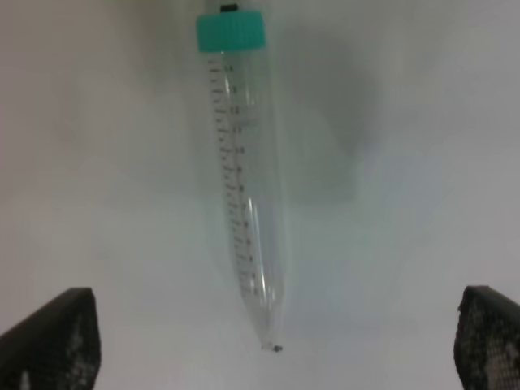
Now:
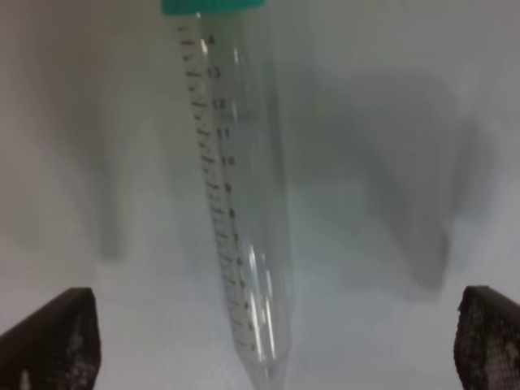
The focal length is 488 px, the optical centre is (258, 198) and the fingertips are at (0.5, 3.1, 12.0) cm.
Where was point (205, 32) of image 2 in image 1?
[227, 64]
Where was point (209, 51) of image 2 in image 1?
[228, 76]
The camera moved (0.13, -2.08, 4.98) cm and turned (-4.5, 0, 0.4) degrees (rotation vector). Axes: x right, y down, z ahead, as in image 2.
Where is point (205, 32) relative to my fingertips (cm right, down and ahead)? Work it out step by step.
Same point in image 1: (227, 64)
Lens distortion: small
Corrected for the turn = (227, 64) rotated by (4.5, 0, -0.4) degrees = (225, 22)
Parallax in x = 225 − 205 = 20 px
Pixels from centre = 225 − 258 = -33 px
Depth = (focal length × move right − pixels from centre × move ahead) ÷ parallax = (488 × 0.13 − (-33) × 4.98) ÷ 20 = (63.44 − (-164.34)) ÷ 20 = 227.78 ÷ 20 = 11.4 cm
Right of the camera = (x − centre x) × depth ÷ focal length = (205 − 258) × 11.4 ÷ 488 = -1.2 cm
Down from the camera = (y − centre y) × depth ÷ focal length = (32 − 198) × 11.4 ÷ 488 = -3.9 cm
From the fingertips = (right, down, depth) − fingertips = (-1.2, -3.9, 11.4) − (0.5, 3.1, 12.0) = (-1.7, -7.0, -0.6) cm
If I closed now, would that point be between the fingertips? no
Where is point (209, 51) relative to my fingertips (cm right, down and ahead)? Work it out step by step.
Same point in image 1: (228, 76)
Lens distortion: small, but the parallax is too slight for a reliable depth
Estimated depth ≈ 12.1 cm
Right of the camera = (x − centre x) × depth ÷ focal length = (209 − 258) × 12.1 ÷ 488 = -1.2 cm
Down from the camera = (y − centre y) × depth ÷ focal length = (51 − 198) × 12.1 ÷ 488 = -3.6 cm
From the fingertips = (right, down, depth) − fingertips = (-1.2, -3.6, 12.1) − (0.5, 3.1, 12.0) = (-1.7, -6.7, 0.1) cm
If I closed now, would that point be between the fingertips? no
